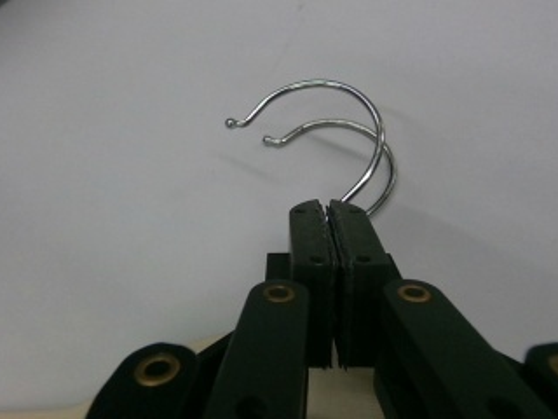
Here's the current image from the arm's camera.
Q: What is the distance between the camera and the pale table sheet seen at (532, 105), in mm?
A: 137
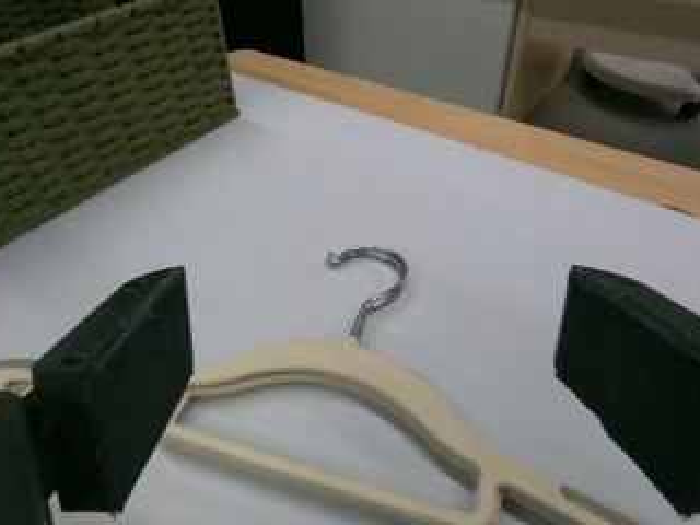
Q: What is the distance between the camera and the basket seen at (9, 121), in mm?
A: 302
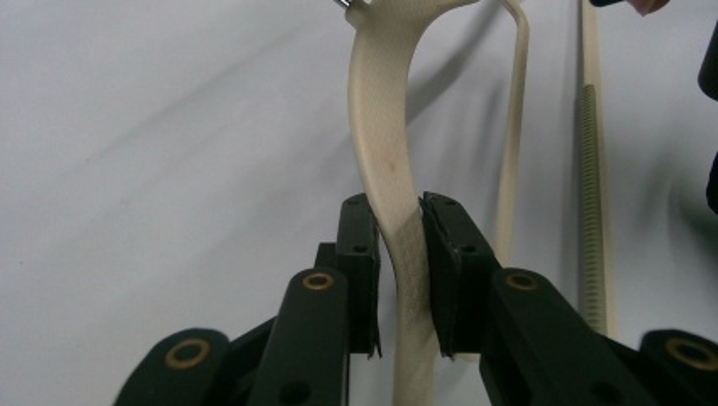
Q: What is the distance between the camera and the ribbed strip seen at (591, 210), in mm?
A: 156
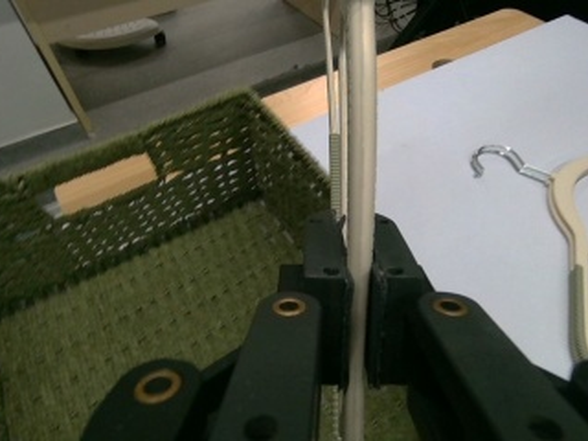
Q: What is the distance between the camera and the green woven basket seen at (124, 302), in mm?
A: 325
